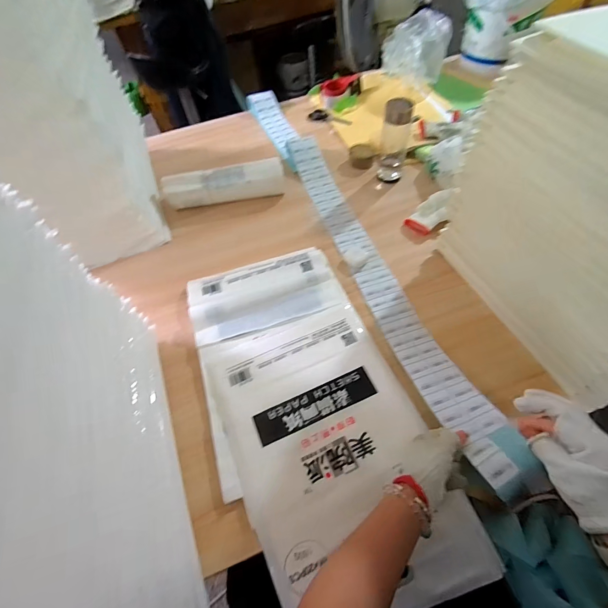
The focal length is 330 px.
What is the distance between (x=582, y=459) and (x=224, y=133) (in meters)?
1.21

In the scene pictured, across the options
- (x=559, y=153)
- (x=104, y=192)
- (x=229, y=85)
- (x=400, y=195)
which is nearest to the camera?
(x=559, y=153)

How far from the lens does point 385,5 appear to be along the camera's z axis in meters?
1.11

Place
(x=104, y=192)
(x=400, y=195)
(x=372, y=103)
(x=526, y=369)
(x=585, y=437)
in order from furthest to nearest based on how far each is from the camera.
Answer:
(x=372, y=103) > (x=400, y=195) > (x=104, y=192) > (x=526, y=369) > (x=585, y=437)

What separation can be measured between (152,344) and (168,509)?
27.0 cm

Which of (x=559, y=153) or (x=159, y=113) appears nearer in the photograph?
(x=559, y=153)

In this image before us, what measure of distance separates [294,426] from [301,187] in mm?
605

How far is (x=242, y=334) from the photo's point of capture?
631 mm

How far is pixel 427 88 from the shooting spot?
1071mm

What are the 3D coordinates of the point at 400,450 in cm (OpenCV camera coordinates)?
(14.2, 21.5, 48.5)

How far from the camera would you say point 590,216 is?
1.291 ft

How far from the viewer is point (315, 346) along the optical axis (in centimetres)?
59.9

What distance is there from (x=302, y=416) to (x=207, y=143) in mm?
983

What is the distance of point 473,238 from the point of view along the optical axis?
24.81 inches

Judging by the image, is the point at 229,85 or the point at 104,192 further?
the point at 229,85

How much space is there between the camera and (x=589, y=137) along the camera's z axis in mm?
369

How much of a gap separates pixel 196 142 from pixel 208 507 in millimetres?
1062

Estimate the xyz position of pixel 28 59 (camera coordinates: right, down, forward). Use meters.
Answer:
(-0.387, -0.343, 0.465)

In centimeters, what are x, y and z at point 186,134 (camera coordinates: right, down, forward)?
(-38.3, -55.3, 107.8)

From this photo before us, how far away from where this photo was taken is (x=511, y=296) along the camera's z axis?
0.59 m

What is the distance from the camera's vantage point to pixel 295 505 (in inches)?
18.62

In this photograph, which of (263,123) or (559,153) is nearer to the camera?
(559,153)

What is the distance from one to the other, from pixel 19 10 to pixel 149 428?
60.7 centimetres
